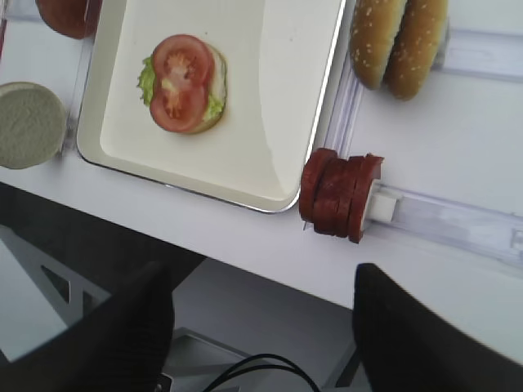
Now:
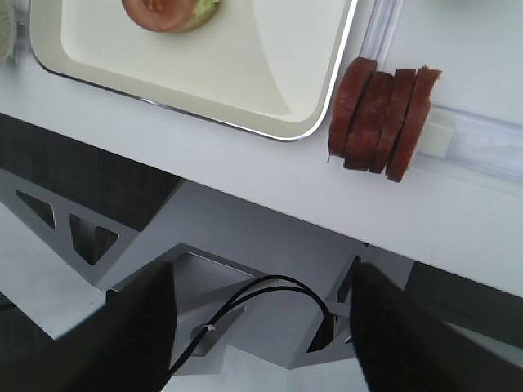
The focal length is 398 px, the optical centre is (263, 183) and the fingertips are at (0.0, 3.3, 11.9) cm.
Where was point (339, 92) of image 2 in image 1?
[304, 170]
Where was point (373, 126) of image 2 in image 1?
[332, 197]
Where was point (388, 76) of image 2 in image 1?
[343, 161]
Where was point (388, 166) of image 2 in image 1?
[346, 227]
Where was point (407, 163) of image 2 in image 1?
[359, 224]
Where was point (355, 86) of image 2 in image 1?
[316, 166]
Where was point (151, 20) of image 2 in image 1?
[170, 124]
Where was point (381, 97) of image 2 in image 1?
[336, 175]
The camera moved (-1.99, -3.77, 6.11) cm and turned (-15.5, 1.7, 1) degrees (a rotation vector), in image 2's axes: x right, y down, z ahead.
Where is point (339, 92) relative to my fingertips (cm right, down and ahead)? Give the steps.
In image 1: (304, 170)
Lens distortion: small
Corrected for the turn = (304, 170) rotated by (15.5, -1.7, -1) degrees = (292, 58)
Shift in x = 292 − 339 = -47 px
Pixels from centre = 292 − 263 = 29 px
Depth = (focal length × move right − pixels from centre × move ahead) / shift = (398 × (-1.99) − 29 × 6.11) / (-47) = (-792.02 − 177.19) / (-47) = -969.21 / (-47) = 20.6 cm
Right of the camera = (x − centre x) × depth / focal length = (339 − 263) × 20.6 / 398 = 3.9 cm
Down from the camera = (y − centre y) × depth / focal length = (92 − 183) × 20.6 / 398 = -4.7 cm
Offset = (right, down, depth) − fingertips = (3.9, -4.7, 20.6) − (0.0, 3.3, 11.9) = (3.9, -8.0, 8.7) cm
Between the fingers? no
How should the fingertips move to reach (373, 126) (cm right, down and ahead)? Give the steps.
In image 1: (332, 197)
Lens distortion: small
Corrected for the turn = (332, 197) rotated by (15.5, -1.7, -1) degrees = (321, 87)
Shift in x = 321 − 373 = -52 px
Pixels from centre = 321 − 263 = 58 px
Depth = (focal length × move right − pixels from centre × move ahead) / shift = (398 × (-1.99) − 58 × 6.11) / (-52) = (-792.02 − 354.38) / (-52) = -1146.4 / (-52) = 22.0 cm
Right of the camera = (x − centre x) × depth / focal length = (373 − 263) × 22.0 / 398 = 6.1 cm
Down from the camera = (y − centre y) × depth / focal length = (126 − 183) × 22.0 / 398 = -3.2 cm
Offset = (right, down, depth) − fingertips = (6.1, -3.2, 22.0) − (0.0, 3.3, 11.9) = (6.1, -6.5, 10.1) cm
Between the fingers? no
